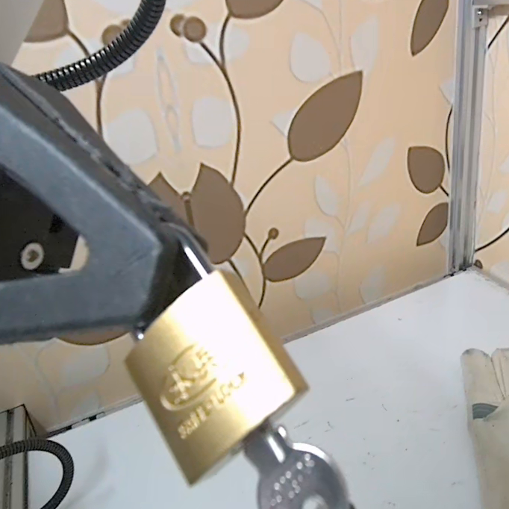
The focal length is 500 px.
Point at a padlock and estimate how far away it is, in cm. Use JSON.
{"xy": [216, 374], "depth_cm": 8.2}
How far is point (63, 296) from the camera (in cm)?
9.0
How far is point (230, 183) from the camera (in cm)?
69.6
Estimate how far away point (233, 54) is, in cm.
64.0
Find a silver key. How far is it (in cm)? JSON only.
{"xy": [300, 479], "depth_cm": 8.1}
